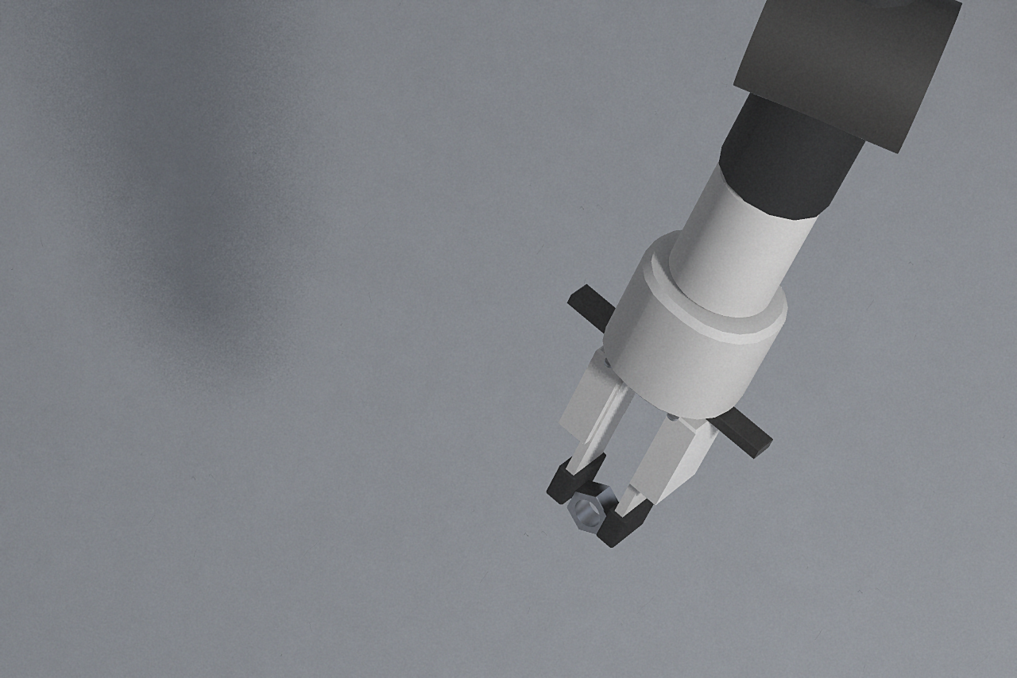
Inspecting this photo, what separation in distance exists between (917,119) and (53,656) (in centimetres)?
53.9

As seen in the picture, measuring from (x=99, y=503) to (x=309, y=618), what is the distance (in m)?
0.126

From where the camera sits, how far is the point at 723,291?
4.329 ft

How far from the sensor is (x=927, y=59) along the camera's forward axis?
1226mm

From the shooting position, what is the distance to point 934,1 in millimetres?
1239

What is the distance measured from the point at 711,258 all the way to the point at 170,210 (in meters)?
0.559

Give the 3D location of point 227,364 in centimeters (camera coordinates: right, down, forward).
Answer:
(-14.9, 1.3, 179.3)

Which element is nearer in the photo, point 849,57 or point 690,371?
point 849,57

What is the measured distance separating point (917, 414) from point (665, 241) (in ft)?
1.547

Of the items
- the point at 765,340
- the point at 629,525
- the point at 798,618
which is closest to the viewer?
the point at 765,340

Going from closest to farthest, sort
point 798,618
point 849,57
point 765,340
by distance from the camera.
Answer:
1. point 849,57
2. point 765,340
3. point 798,618

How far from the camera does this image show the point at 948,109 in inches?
71.52

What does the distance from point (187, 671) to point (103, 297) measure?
20.4cm

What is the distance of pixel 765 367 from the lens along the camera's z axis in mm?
1794

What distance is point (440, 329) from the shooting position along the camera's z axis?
179.6cm

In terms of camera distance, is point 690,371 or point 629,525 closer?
point 690,371

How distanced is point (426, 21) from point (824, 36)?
24.35 inches

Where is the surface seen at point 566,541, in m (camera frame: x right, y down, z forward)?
(0.031, 0.106, 1.779)

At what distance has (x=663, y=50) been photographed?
1.821 metres

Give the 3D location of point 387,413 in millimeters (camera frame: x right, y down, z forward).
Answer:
(-64, 39, 1789)

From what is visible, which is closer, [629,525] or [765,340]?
[765,340]

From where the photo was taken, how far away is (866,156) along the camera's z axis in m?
1.812

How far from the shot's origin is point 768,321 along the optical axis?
1.339m
